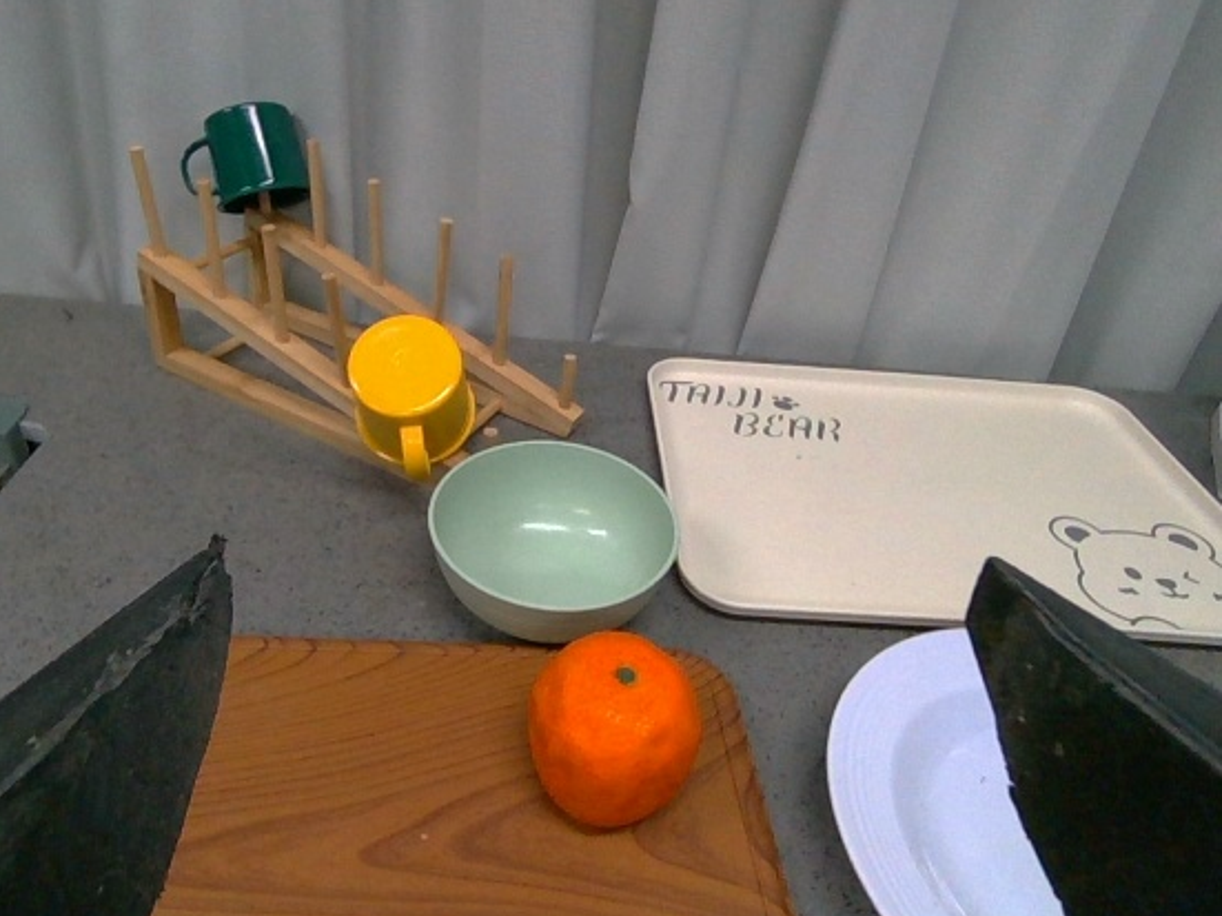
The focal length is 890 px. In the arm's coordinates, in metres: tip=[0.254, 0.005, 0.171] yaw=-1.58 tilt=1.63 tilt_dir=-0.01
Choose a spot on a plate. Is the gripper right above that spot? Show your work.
Plate: pixel (943, 857)
Where the gripper would land: below the image
Gap right in the image ≈ 0.184 m
Gap up in the image ≈ 0.173 m
Image right, in the arm's axes = (cos(yaw), sin(yaw)) = (cos(-1.58), sin(-1.58)) = (-0.009, -1.000)
Image up, in the arm's axes = (-sin(yaw), cos(yaw)) = (1.000, -0.009)
Move = gap right * image right + gap up * image up = 0.184 * (-0.009, -1.000) + 0.173 * (1.000, -0.009) = (0.171, -0.186) m
Goal = tip + move = (0.254, 0.005) + (0.171, -0.186) = (0.425, -0.181) m
Length of the move = sqrt(0.171^2 + (-0.186)^2) = 0.253 m
Lined up (within 0.02 m)? 0.253 >= 0.02, so no
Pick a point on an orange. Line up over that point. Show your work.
Orange: pixel (613, 713)
Where the gripper would land: below the image
Gap right in the image ≈ 0.035 m
Gap up in the image ≈ 0.181 m
Image right, in the arm's axes = (cos(yaw), sin(yaw)) = (cos(-1.58), sin(-1.58)) = (-0.009, -1.000)
Image up, in the arm's axes = (-sin(yaw), cos(yaw)) = (1.000, -0.009)
Move = gap right * image right + gap up * image up = 0.035 * (-0.009, -1.000) + 0.181 * (1.000, -0.009) = (0.181, -0.037) m
Goal = tip + move = (0.254, 0.005) + (0.181, -0.037) = (0.435, -0.032) m
Length of the move = sqrt(0.181^2 + (-0.037)^2) = 0.185 m
Lined up before moving (within 0.02 m)? 0.185 >= 0.02, so no
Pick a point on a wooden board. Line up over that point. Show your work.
Wooden board: pixel (371, 801)
Where the gripper would land: below the image
Gap right in the image ≈ -0.065 m
Gap up in the image ≈ 0.188 m
Image right, in the arm's axes = (cos(yaw), sin(yaw)) = (cos(-1.58), sin(-1.58)) = (-0.009, -1.000)
Image up, in the arm's axes = (-sin(yaw), cos(yaw)) = (1.000, -0.009)
Move = gap right * image right + gap up * image up = -0.065 * (-0.009, -1.000) + 0.188 * (1.000, -0.009) = (0.189, 0.063) m
Goal = tip + move = (0.254, 0.005) + (0.189, 0.063) = (0.443, 0.068) m
Length of the move = sqrt(0.189^2 + 0.063^2) = 0.199 m
Lined up before moving (within 0.02 m)? 0.199 >= 0.02, so no
